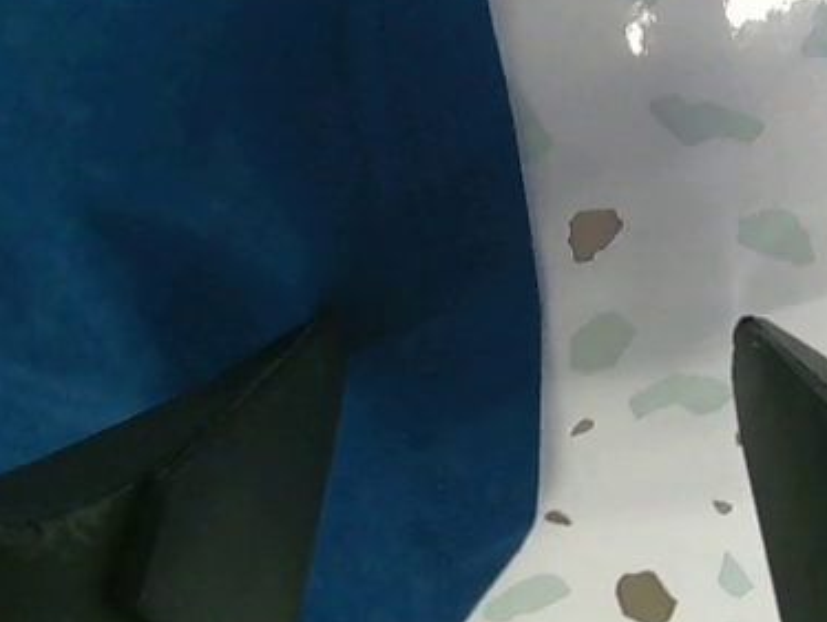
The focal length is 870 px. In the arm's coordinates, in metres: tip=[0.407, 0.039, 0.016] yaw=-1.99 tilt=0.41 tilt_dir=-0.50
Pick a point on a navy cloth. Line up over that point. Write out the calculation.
Navy cloth: at (164, 94)
Where the gripper would land: (535, 323)
Error right in the picture ≈ -0.053 m
Error up in the picture ≈ 0.045 m
Picture right, in the arm's axes = (cos(yaw), sin(yaw)) = (cos(-1.99), sin(-1.99)) = (-0.407, -0.913)
Picture up, in the arm's axes = (-sin(yaw), cos(yaw)) = (0.913, -0.407)
Move = error right * picture right + error up * picture up = -0.053 * (-0.407, -0.913) + 0.045 * (0.913, -0.407) = (0.063, 0.030) m
Target = tip + move = (0.407, 0.039) + (0.063, 0.030) = (0.470, 0.069) m
Distance to move = sqrt(0.063^2 + 0.030^2) = 0.070 m
Lined up to begin with (within 0.02 m)? 0.070 >= 0.02, so no
